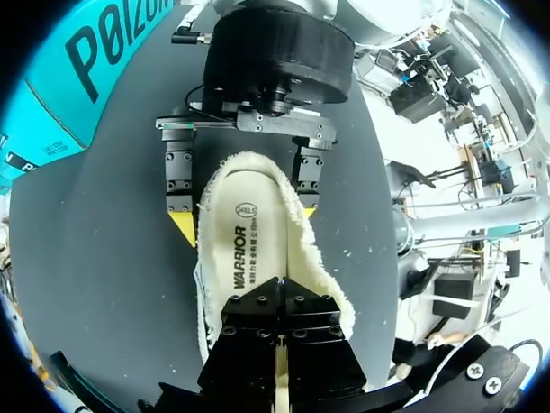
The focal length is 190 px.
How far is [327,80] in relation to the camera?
0.063m

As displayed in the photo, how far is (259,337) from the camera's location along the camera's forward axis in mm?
63

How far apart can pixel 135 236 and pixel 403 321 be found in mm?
2006

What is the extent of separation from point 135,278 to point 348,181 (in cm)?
26.6

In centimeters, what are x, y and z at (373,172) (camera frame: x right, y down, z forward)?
(14.6, -5.1, 25.5)

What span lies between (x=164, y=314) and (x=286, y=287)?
13.2 cm

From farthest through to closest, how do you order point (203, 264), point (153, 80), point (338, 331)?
point (153, 80) > point (203, 264) > point (338, 331)

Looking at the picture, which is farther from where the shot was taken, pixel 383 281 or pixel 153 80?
pixel 383 281

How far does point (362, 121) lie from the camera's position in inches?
10.71

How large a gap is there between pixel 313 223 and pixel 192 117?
157 mm

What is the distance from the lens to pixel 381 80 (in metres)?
1.302

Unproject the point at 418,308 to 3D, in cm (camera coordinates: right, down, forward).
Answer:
(148.1, 105.1, 133.9)

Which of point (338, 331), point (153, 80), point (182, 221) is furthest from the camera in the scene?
point (153, 80)

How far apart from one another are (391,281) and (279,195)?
0.746ft

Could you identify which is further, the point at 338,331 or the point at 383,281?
the point at 383,281

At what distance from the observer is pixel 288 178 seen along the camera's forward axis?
202mm

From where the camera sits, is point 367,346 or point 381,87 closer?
point 367,346

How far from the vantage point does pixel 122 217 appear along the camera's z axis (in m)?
0.138

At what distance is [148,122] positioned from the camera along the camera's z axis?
0.159 m

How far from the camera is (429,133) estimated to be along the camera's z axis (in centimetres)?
194.7

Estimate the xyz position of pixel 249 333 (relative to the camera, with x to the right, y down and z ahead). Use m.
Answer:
(-0.011, 0.052, 0.065)

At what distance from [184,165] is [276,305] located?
107 millimetres

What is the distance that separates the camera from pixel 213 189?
128mm
